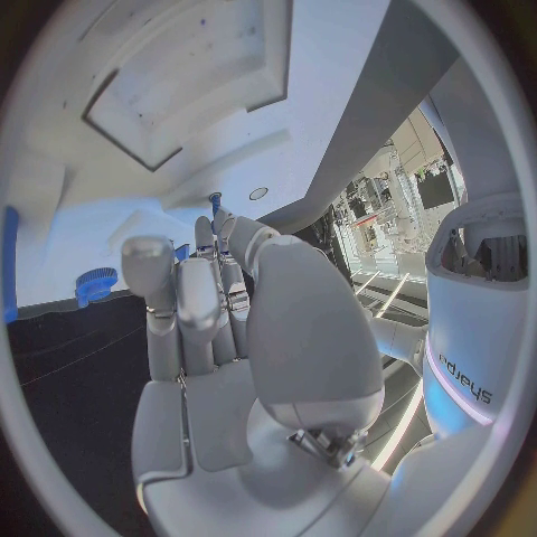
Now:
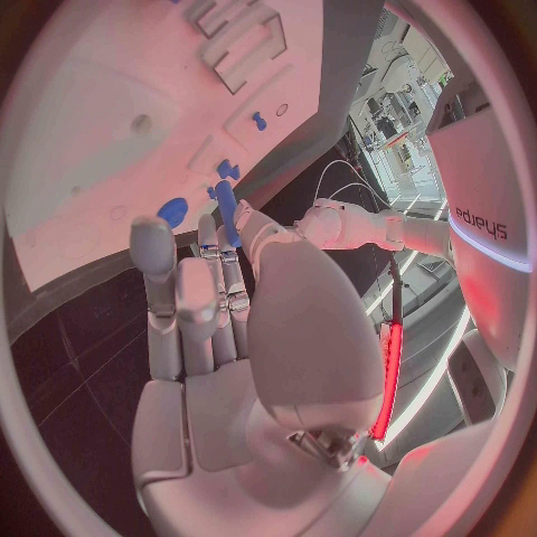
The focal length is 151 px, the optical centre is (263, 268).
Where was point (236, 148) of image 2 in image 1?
[187, 228]
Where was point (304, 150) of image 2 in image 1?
[278, 228]
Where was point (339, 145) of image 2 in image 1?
[315, 226]
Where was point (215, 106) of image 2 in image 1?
[145, 176]
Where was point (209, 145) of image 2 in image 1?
[143, 225]
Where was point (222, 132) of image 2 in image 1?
[162, 211]
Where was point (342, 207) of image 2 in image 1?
hidden
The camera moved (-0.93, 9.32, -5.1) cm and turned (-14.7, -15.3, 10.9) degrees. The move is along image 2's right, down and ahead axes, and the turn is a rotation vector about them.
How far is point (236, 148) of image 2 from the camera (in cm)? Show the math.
Same point in image 1: (187, 228)
Lens distortion: too large to triangulate
Depth by eye ≈ 21.7 cm
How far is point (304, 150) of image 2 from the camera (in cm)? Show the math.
Same point in image 1: (278, 228)
Lens distortion: too large to triangulate
Depth by eye ≈ 43.7 cm
